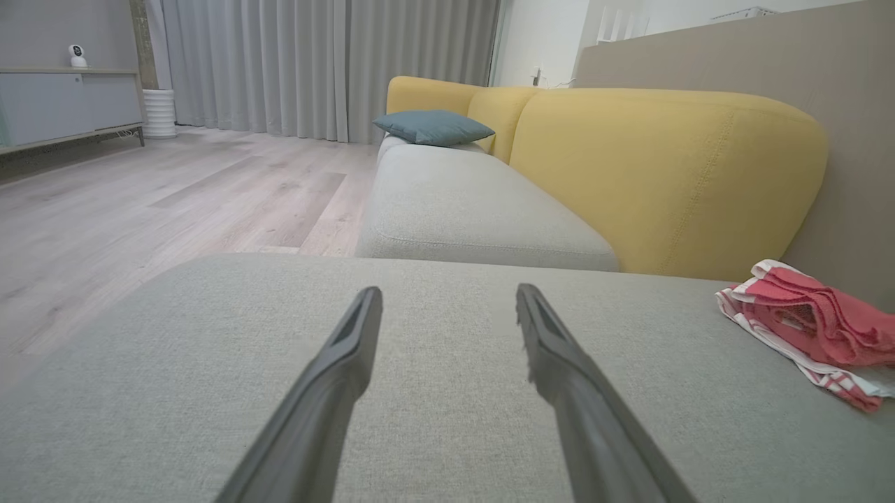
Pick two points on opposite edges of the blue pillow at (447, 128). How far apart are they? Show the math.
Real size ~ 57.2 cm
Opposite edges: (380, 128), (489, 128)
Apparent size = 489 - 380 = 109 px
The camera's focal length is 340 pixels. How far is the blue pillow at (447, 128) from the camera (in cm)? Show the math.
Depth = focal length * real size / apparent size = 340 * 57.2 / 109 = 178.4 cm
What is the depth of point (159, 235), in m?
1.224
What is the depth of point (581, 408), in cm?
6.6
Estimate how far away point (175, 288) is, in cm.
37.0
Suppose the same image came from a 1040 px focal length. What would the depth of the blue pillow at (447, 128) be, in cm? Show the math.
Depth = focal length * real size / apparent size = 1040 * 57.2 / 109 = 545.8 cm
